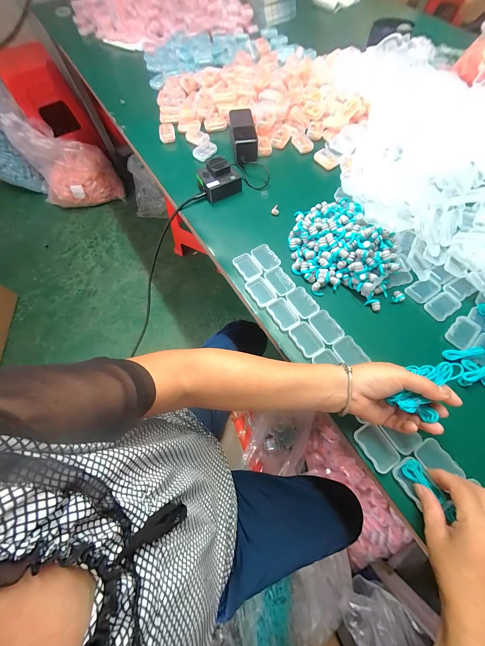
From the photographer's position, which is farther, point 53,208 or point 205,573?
point 53,208

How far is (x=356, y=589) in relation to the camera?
0.744m

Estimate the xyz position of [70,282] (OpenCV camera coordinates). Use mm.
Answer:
(-983, -234, 1342)

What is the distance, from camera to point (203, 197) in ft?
1.655

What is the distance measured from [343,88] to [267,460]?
0.907 metres

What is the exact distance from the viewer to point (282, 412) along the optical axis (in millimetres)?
795

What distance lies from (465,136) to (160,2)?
109.5 centimetres

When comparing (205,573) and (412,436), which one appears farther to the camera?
(412,436)

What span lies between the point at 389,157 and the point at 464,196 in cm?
16.7

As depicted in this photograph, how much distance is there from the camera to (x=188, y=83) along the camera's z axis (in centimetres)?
65.3

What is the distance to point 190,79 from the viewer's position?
651mm

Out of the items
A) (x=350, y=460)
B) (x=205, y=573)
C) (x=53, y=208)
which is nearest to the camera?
(x=205, y=573)

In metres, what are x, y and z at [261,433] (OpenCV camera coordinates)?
(0.046, 0.268, 0.568)

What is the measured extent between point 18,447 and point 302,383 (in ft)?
0.826

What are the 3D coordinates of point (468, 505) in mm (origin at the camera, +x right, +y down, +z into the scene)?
(226, 182, 235)

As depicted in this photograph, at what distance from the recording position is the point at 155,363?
270 mm

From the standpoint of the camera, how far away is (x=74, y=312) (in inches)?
49.12

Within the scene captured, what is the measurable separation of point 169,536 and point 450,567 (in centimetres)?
26.9

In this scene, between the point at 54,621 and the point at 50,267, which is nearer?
the point at 54,621

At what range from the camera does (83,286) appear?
134.1 centimetres

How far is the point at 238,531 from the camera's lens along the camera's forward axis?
0.390 metres

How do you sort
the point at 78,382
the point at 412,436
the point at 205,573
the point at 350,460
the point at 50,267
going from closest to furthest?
1. the point at 78,382
2. the point at 205,573
3. the point at 412,436
4. the point at 350,460
5. the point at 50,267

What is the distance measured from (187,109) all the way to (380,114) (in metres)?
0.466
